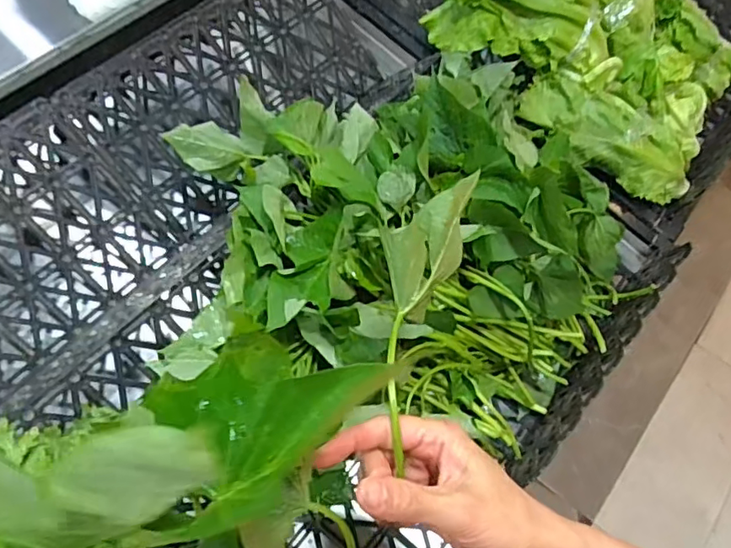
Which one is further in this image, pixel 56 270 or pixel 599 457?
pixel 599 457

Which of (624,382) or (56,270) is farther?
(624,382)

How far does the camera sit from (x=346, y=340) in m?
0.498

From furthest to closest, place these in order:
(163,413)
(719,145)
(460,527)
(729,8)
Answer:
1. (729,8)
2. (719,145)
3. (460,527)
4. (163,413)

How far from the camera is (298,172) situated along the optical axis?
602 mm

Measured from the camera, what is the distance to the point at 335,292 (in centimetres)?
54.6

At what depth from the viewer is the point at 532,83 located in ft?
2.578

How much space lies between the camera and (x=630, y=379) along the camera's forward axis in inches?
59.60

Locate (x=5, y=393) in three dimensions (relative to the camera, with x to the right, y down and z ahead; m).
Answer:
(-0.350, 0.118, 0.588)

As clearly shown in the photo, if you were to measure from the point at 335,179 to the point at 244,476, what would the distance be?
34.7 cm

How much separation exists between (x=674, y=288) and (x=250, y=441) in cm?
178.0

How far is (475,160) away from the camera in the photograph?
0.548 metres

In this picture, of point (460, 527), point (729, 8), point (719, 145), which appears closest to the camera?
point (460, 527)

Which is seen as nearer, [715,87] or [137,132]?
[137,132]

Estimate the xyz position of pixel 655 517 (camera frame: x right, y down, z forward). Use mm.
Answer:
(719, 604, 1332)

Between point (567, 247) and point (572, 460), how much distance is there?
1.042 metres

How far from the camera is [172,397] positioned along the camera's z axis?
226mm

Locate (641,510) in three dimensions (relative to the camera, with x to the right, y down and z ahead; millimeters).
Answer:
(685, 588, 1338)

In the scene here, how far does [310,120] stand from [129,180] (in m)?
0.217

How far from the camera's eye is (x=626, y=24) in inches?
32.05

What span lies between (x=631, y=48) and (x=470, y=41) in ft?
0.821

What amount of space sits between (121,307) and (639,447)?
1310mm

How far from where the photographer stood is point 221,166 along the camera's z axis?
1.948ft
